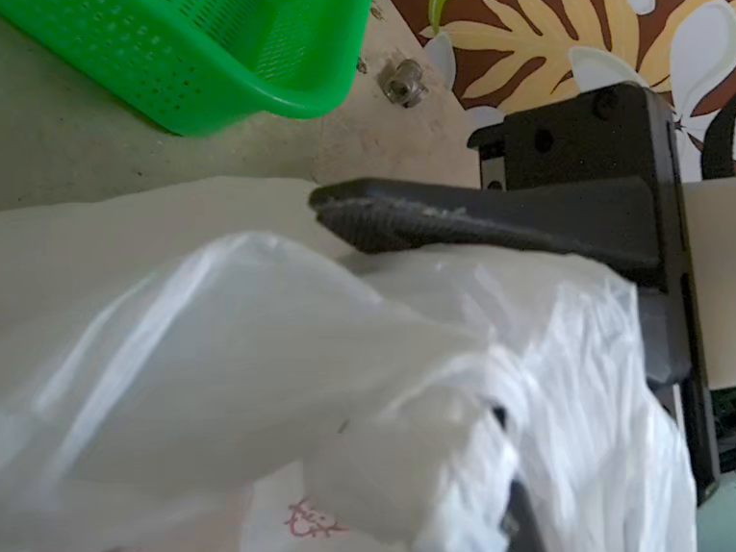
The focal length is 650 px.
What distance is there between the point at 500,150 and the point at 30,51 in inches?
11.90

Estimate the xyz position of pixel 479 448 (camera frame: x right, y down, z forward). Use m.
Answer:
(0.015, 0.020, 0.087)

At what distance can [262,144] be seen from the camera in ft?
1.572

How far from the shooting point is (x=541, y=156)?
176mm

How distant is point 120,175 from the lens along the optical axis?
39.3 centimetres

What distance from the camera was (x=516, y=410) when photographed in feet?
0.319

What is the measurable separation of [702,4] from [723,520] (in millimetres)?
570

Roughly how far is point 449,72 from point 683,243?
674mm

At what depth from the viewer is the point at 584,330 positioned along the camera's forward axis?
0.375 ft

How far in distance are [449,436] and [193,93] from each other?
330mm

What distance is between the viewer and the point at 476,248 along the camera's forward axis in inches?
4.92

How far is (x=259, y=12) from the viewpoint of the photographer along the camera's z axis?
20.62 inches

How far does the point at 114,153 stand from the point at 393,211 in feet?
1.046

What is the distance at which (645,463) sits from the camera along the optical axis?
11.0 centimetres

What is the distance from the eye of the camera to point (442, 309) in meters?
0.113

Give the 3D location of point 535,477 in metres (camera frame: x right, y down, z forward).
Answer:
(0.026, 0.027, 0.100)

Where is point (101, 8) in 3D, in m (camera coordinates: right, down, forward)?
(-0.130, -0.128, 0.339)
